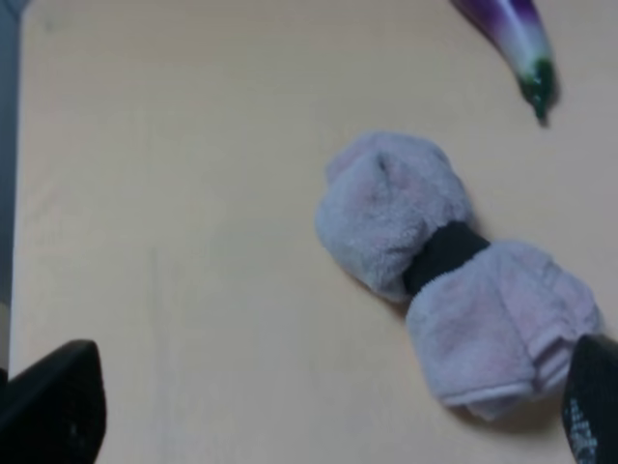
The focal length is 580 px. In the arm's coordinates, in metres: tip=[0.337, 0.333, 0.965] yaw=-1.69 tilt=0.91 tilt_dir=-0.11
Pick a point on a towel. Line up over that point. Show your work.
Towel: at (454, 280)
Going straight down, the gripper lands: below the picture
Offset right in the picture ~ 0.072 m
Offset up in the picture ~ 0.099 m
Picture right, in the arm's axes = (cos(yaw), sin(yaw)) = (cos(-1.69), sin(-1.69)) = (-0.119, -0.993)
Picture up, in the arm's axes = (-sin(yaw), cos(yaw)) = (0.993, -0.119)
Move = offset right * picture right + offset up * picture up = 0.072 * (-0.119, -0.993) + 0.099 * (0.993, -0.119) = (0.090, -0.083) m
Target = tip + move = (0.337, 0.333) + (0.090, -0.083) = (0.427, 0.250) m
Length of the move = sqrt(0.090**2 + (-0.083)**2) = 0.122 m
Lined up before the move (within 0.02 m)? 0.122 >= 0.02, so no
